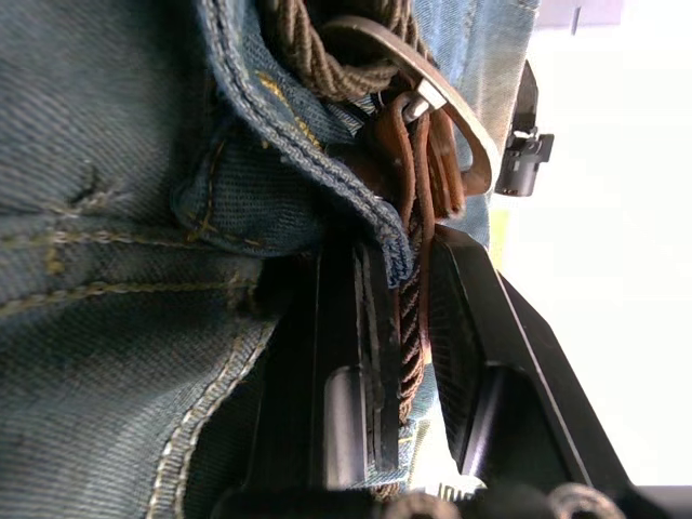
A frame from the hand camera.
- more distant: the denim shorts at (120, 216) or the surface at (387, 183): The surface at (387, 183).
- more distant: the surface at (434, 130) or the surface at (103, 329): The surface at (434, 130).
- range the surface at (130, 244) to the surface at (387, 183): 2 inches.
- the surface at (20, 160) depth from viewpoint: 2 inches.
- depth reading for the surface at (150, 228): 3 inches.
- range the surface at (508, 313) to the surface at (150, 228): 2 inches.
